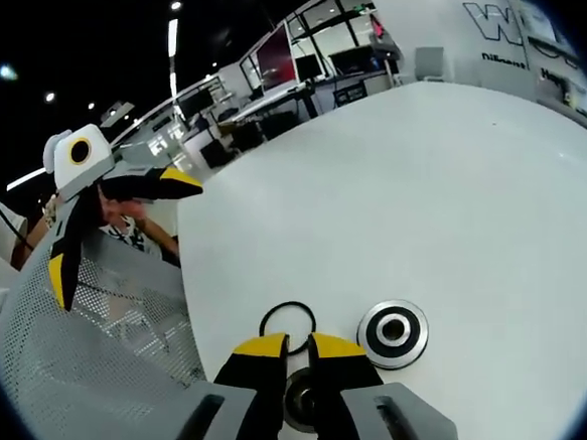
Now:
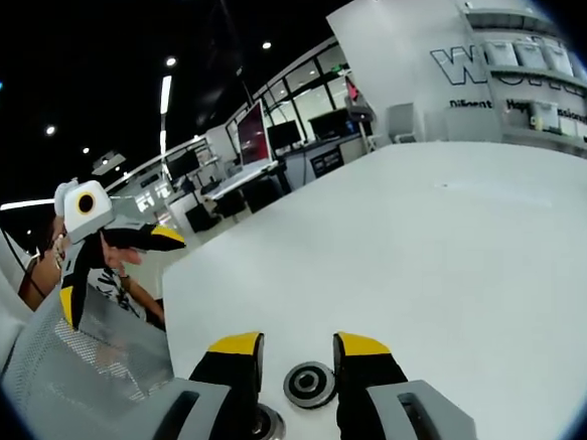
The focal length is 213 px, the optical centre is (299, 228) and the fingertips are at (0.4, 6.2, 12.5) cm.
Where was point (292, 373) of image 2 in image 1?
[371, 320]
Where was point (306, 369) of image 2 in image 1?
[389, 313]
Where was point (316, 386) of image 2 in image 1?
[407, 336]
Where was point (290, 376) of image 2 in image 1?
[368, 323]
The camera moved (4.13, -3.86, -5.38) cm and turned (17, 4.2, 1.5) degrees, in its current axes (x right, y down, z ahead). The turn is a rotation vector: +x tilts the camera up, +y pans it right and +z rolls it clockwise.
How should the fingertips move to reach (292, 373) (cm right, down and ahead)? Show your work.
Match in image 1: (371, 320)
Lens distortion: too large to triangulate
Depth ≈ 14.9 cm
Right of the camera ≈ -0.6 cm
Down from the camera ≈ 12.1 cm
Offset = (right, down, depth) - fingertips = (-0.6, 12.1, 14.9) - (0.4, 6.2, 12.5) = (-1.0, 5.9, 2.4) cm
Is that point where the fingertips would close? no
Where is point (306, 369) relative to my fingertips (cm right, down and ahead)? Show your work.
Match in image 1: (389, 313)
Lens distortion: too large to triangulate
Depth ≈ 14.8 cm
Right of the camera ≈ 0.6 cm
Down from the camera ≈ 11.6 cm
Offset = (right, down, depth) - fingertips = (0.6, 11.6, 14.8) - (0.4, 6.2, 12.5) = (0.2, 5.4, 2.3) cm
Is that point where the fingertips would close? no
